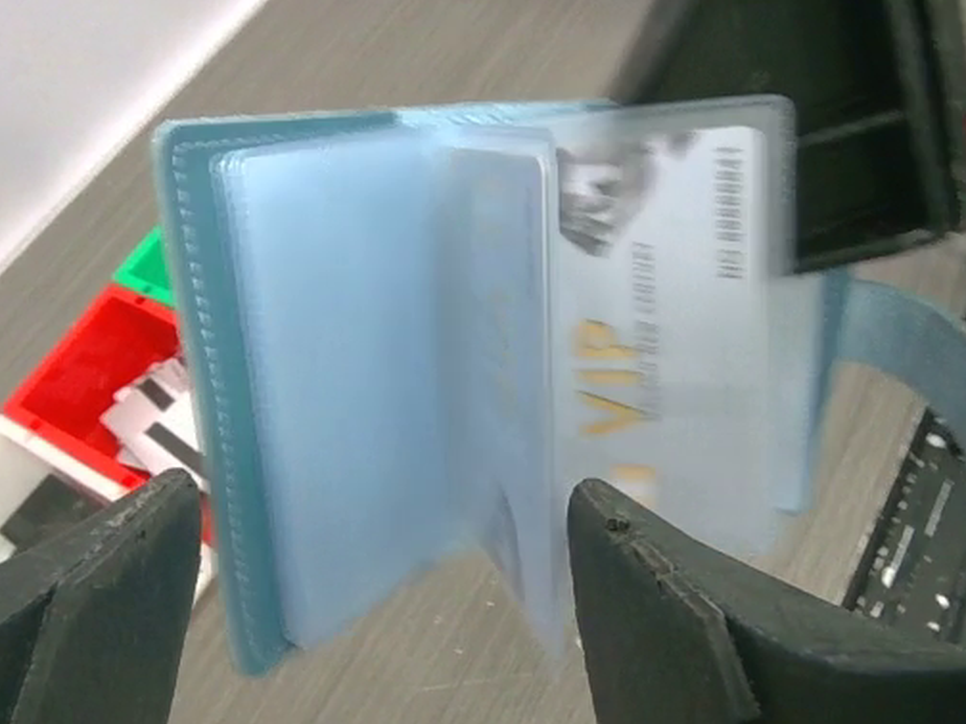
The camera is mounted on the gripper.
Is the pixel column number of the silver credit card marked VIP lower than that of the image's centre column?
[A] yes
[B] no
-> B
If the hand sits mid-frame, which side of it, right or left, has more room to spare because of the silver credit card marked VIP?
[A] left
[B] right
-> A
